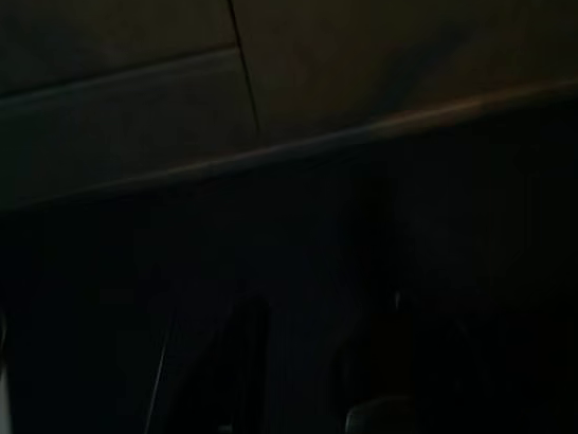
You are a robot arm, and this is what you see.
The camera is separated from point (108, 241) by 0.75 meters.
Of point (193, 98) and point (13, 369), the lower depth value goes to point (193, 98).
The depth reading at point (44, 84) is 0.38 meters.
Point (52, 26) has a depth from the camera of 0.32 meters.
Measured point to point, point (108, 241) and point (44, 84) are 0.42 meters apart.
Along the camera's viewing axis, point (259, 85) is 0.46 meters out.
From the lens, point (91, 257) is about 0.75 meters away.
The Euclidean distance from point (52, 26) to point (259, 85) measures 0.20 meters.
